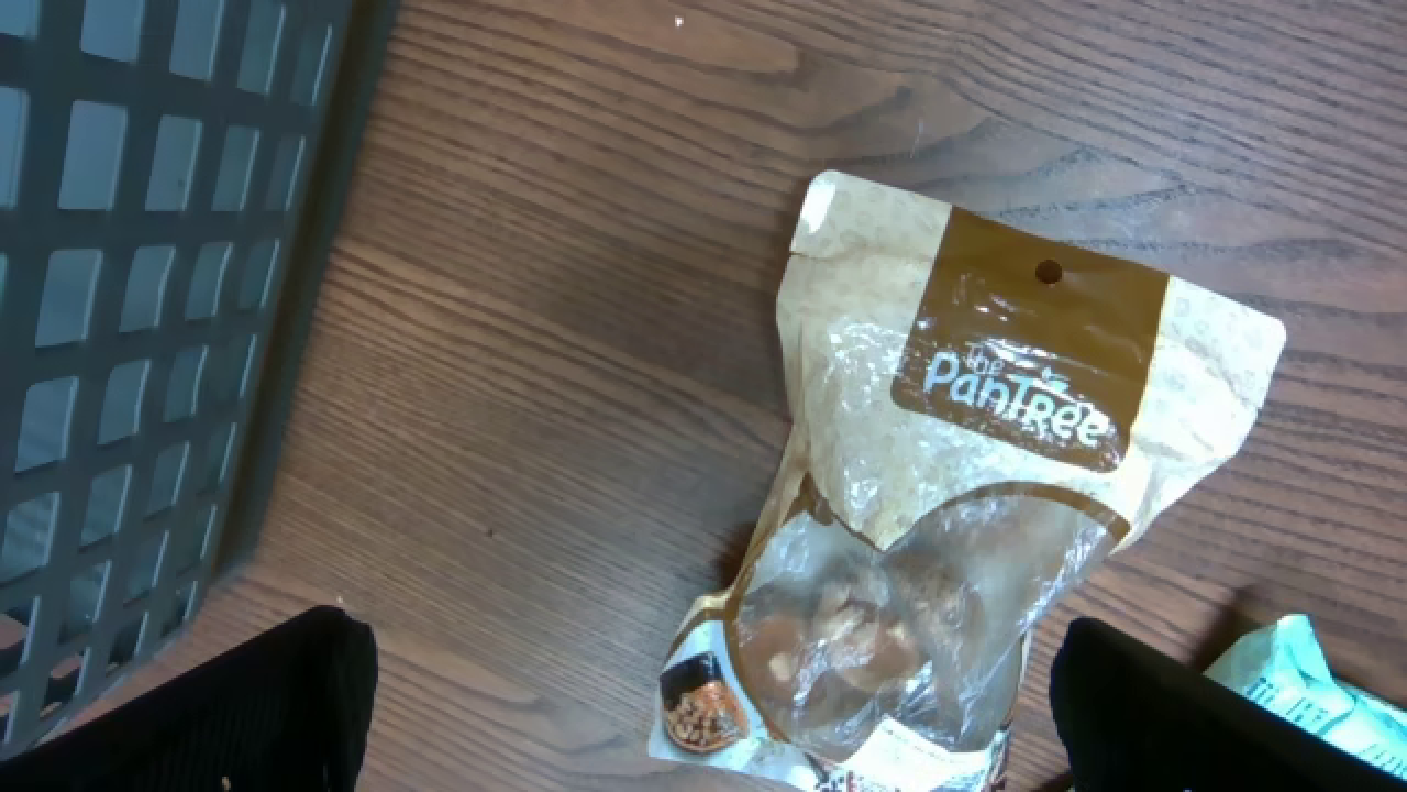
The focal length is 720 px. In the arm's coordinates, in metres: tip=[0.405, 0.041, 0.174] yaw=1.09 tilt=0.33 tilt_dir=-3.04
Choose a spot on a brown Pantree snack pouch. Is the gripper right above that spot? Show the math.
Brown Pantree snack pouch: pixel (1027, 383)
Going straight down, the gripper lands at: (789, 416)
Gap right in the image ≈ 0.071 m
Gap up in the image ≈ 0.017 m
Image right, in the arm's axes = (cos(yaw), sin(yaw)) = (cos(1.09), sin(1.09)) = (0.462, 0.887)
Image up, in the arm's axes = (-sin(yaw), cos(yaw)) = (-0.887, 0.462)
Move = gap right · image right + gap up · image up = 0.071 · (0.462, 0.887) + 0.017 · (-0.887, 0.462) = (0.018, 0.071) m
Goal = tip + move = (0.405, 0.041) + (0.018, 0.071) = (0.423, 0.112) m
Length of the move = √(0.018² + 0.071²) = 0.073 m
Lined up (within 0.02 m)? 0.073 ≥ 0.02, so no
